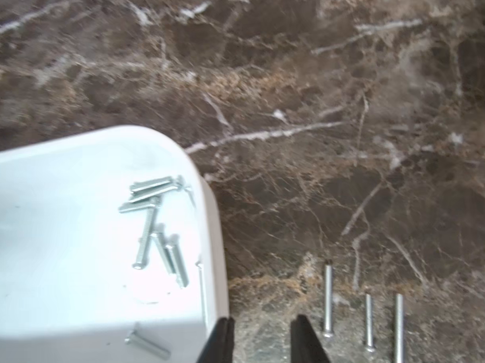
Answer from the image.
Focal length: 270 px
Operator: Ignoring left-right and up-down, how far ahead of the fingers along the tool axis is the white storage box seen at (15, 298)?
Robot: 3.7 inches
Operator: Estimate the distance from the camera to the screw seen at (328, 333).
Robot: 7.2 inches
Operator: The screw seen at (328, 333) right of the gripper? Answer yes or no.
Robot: yes
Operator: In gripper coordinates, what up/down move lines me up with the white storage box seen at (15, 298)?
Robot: down by 3.6 inches
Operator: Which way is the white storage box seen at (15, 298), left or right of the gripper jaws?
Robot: left
